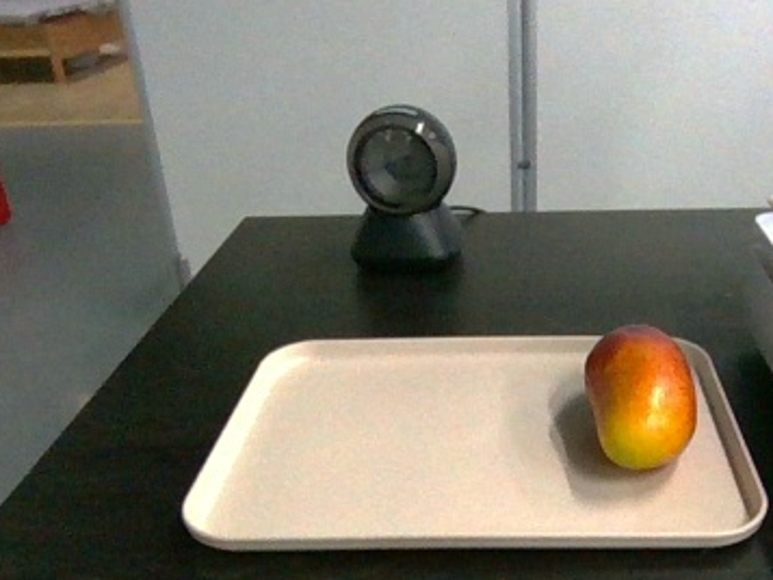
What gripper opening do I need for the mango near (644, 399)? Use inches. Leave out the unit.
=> 2.3
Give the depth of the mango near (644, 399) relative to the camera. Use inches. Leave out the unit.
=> 18.2
